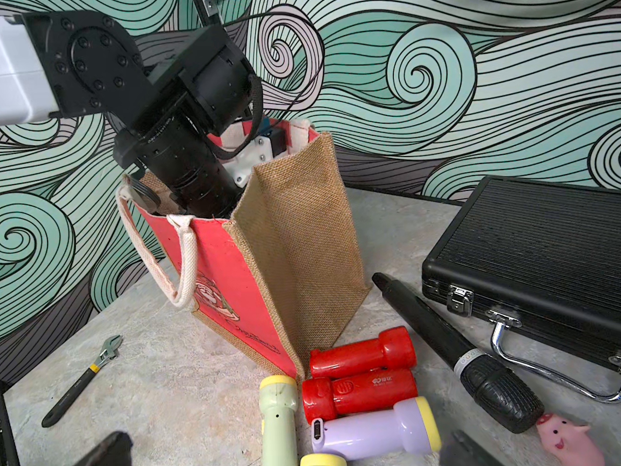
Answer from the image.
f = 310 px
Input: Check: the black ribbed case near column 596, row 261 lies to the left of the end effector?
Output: No
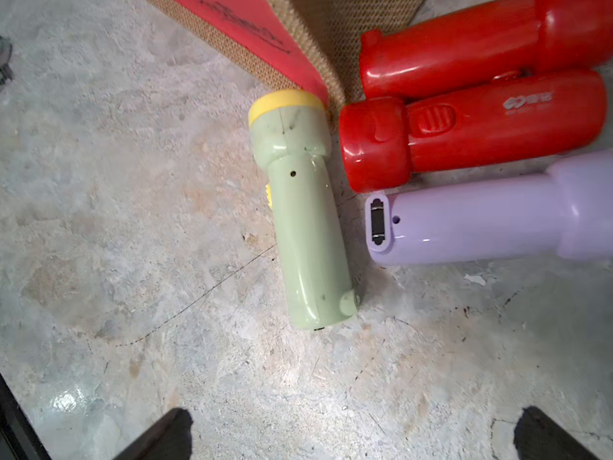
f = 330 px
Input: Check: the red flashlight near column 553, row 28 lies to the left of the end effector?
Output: No
